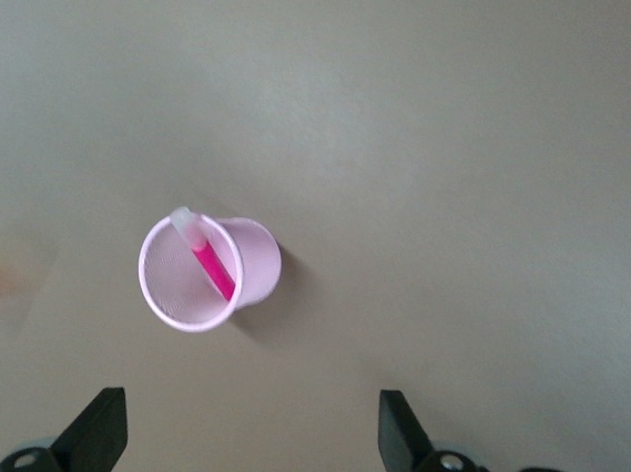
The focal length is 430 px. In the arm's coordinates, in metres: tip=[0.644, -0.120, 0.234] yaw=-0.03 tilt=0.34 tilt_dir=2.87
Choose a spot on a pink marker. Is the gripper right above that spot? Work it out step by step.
Pink marker: at (183, 219)
Spot straight below the gripper: (351, 320)
Error right in the image: about -0.101 m
Error up in the image: about 0.086 m
Image right, in the arm's axes = (cos(yaw), sin(yaw)) = (cos(-0.03), sin(-0.03)) = (1.000, -0.030)
Image up, in the arm's axes = (-sin(yaw), cos(yaw)) = (0.030, 1.000)
Move = error right * image right + error up * image up = -0.101 * (1.000, -0.030) + 0.086 * (0.030, 1.000) = (-0.098, 0.089) m
Goal = tip + move = (0.644, -0.120) + (-0.098, 0.089) = (0.546, -0.031) m
Length of the move = sqrt((-0.098)^2 + 0.089^2) = 0.132 m
Lined up (within 0.02 m)? 0.132 >= 0.02, so no
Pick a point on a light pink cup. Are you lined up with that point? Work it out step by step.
Light pink cup: at (179, 289)
Spot straight below the gripper: (351, 320)
Error right in the image: about -0.138 m
Error up in the image: about 0.031 m
Image right, in the arm's axes = (cos(yaw), sin(yaw)) = (cos(-0.03), sin(-0.03)) = (1.000, -0.030)
Image up, in the arm's axes = (-sin(yaw), cos(yaw)) = (0.030, 1.000)
Move = error right * image right + error up * image up = -0.138 * (1.000, -0.030) + 0.031 * (0.030, 1.000) = (-0.137, 0.035) m
Goal = tip + move = (0.644, -0.120) + (-0.137, 0.035) = (0.507, -0.085) m
Length of the move = sqrt((-0.137)^2 + 0.035^2) = 0.141 m
Lined up (within 0.02 m)? 0.141 >= 0.02, so no
